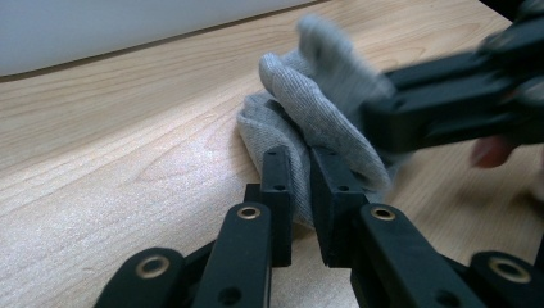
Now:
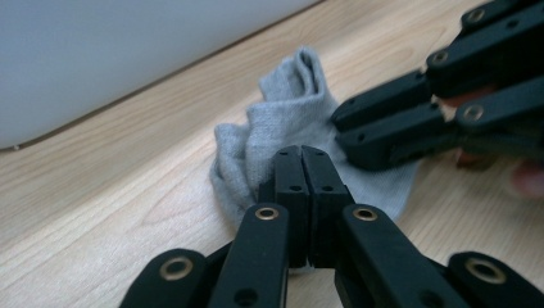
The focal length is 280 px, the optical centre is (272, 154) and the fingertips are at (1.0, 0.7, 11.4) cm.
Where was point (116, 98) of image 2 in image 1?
[112, 49]
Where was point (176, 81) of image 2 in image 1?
[177, 46]
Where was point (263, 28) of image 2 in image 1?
[266, 14]
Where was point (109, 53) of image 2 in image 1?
out of view
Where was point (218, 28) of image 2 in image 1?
[228, 2]
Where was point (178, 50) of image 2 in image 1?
[186, 15]
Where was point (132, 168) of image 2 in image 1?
[127, 123]
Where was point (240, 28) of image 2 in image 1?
[247, 8]
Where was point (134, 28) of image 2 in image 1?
out of view
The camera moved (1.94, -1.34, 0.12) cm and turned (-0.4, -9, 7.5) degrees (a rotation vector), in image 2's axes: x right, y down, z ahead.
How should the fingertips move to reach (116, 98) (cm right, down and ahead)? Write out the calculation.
In image 1: (112, 49)
Lens distortion: small
Corrected for the turn = (112, 49) rotated by (0.4, 9, -7.5) degrees = (154, 72)
Shift in x = 154 − 116 = 38 px
Pixels from centre = 154 − 272 = -118 px
Depth = (focal length × move right − pixels from centre × move ahead) ÷ shift = (280 × 1.94 − (-118) × 0.12) ÷ 38 = (543.2 − (-14.16)) ÷ 38 = 557.36 ÷ 38 = 14.7 cm
Right of the camera = (x − centre x) × depth ÷ focal length = (116 − 272) × 14.7 ÷ 280 = -8.2 cm
Down from the camera = (y − centre y) × depth ÷ focal length = (98 − 154) × 14.7 ÷ 280 = -2.9 cm
Offset = (right, down, depth) − fingertips = (-8.2, -2.9, 14.7) − (1.0, 0.7, 11.4) = (-9.2, -3.6, 3.3) cm
Between the fingers? no
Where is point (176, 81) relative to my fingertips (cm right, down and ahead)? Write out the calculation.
In image 1: (177, 46)
Lens distortion: small
Corrected for the turn = (177, 46) rotated by (0.4, 9, -7.5) degrees = (211, 58)
Shift in x = 211 − 176 = 35 px
Pixels from centre = 211 − 272 = -61 px
Depth = (focal length × move right − pixels from centre × move ahead) ÷ shift = (280 × 1.94 − (-61) × 0.12) ÷ 35 = (543.2 − (-7.32)) ÷ 35 = 550.52 ÷ 35 = 15.7 cm
Right of the camera = (x − centre x) × depth ÷ focal length = (176 − 272) × 15.7 ÷ 280 = -5.4 cm
Down from the camera = (y − centre y) × depth ÷ focal length = (81 − 154) × 15.7 ÷ 280 = -4.1 cm
Offset = (right, down, depth) − fingertips = (-5.4, -4.1, 15.7) − (1.0, 0.7, 11.4) = (-6.4, -4.8, 4.3) cm
Between the fingers? no
